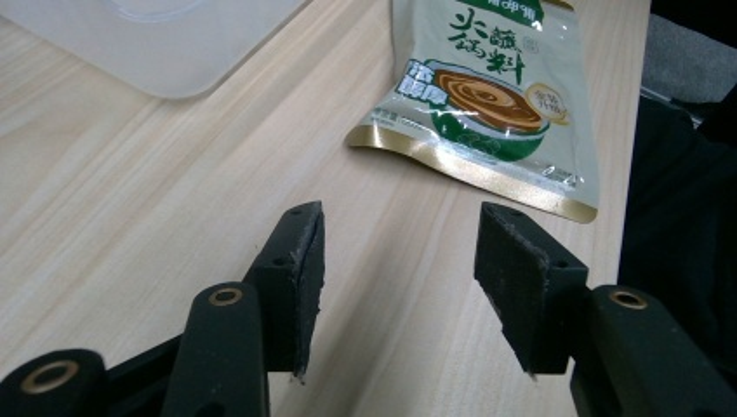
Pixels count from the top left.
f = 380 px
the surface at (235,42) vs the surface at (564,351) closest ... The surface at (564,351)
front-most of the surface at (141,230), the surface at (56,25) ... The surface at (141,230)
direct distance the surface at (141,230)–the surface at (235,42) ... 11 centimetres
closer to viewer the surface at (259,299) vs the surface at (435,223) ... The surface at (259,299)
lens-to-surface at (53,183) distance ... 15 centimetres
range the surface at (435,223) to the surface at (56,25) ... 21 centimetres
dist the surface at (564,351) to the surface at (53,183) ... 19 centimetres
